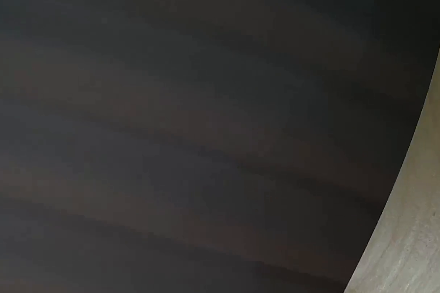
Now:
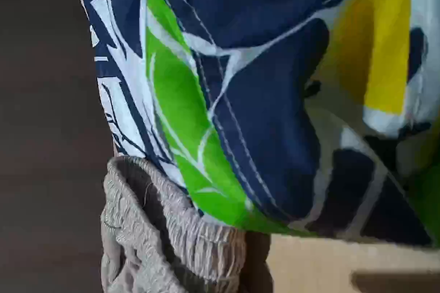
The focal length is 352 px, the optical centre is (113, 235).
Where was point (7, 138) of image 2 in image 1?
[120, 184]
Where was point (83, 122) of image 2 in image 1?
[211, 202]
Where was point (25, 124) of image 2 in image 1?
[148, 178]
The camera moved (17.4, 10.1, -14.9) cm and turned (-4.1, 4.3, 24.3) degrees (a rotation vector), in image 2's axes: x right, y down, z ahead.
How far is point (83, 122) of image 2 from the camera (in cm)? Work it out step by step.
In image 1: (211, 202)
Lens distortion: small
Without the rotation = (211, 202) rotated by (4.1, -4.3, -24.3) degrees = (158, 146)
Shift in x = 158 - 83 = 75 px
Pixels from centre = 158 - 113 = 45 px
Depth = (focal length × move right - pixels from centre × move ahead) / shift = (352 × 17.4 - 45 × (-14.9)) / 75 = (6124.8 - (-670.5)) / 75 = 6795.3 / 75 = 90.6 cm
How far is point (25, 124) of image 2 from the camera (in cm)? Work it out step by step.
In image 1: (148, 178)
Lens distortion: small
Without the rotation = (148, 178) rotated by (4.1, -4.3, -24.3) degrees = (90, 149)
Shift in x = 90 - 25 = 65 px
Pixels from centre = 90 - 113 = -23 px
Depth = (focal length × move right - pixels from centre × move ahead) / shift = (352 × 17.4 - (-23) × (-14.9)) / 65 = (6124.8 - 342.7) / 65 = 5782.1 / 65 = 89.0 cm
